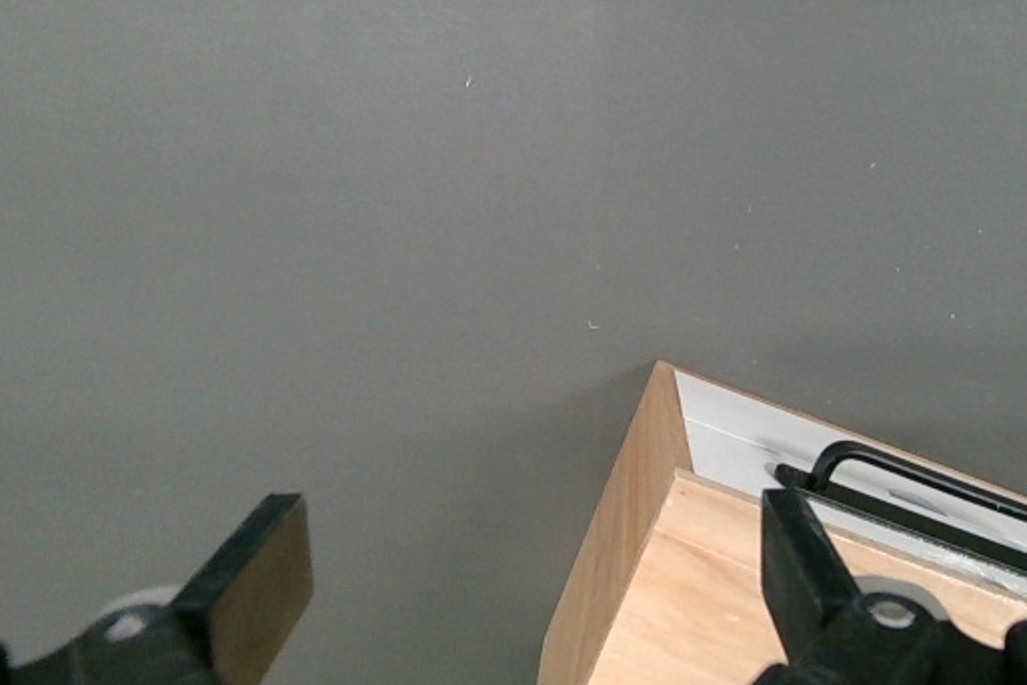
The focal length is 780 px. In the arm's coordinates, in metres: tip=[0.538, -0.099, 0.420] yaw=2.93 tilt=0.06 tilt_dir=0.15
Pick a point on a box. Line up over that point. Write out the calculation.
Box: pixel (719, 623)
Where the gripper would land: (604, 269)
Error right in the image ≈ 0.065 m
Error up in the image ≈ -0.158 m
Image right, in the arm's axes = (cos(yaw), sin(yaw)) = (cos(2.93), sin(2.93)) = (-0.978, 0.210)
Image up, in the arm's axes = (-sin(yaw), cos(yaw)) = (-0.210, -0.978)
Move = error right × image right + error up × image up = 0.065 × (-0.978, 0.210) + (-0.158) × (-0.210, -0.978) = (-0.030, 0.168) m
Goal = tip + move = (0.538, -0.099) + (-0.030, 0.168) = (0.508, 0.069) m
Length of the move = √((-0.030)² + 0.168²) = 0.171 m
Lined up before moving (within 0.02 m)? 0.171 ≥ 0.02, so no
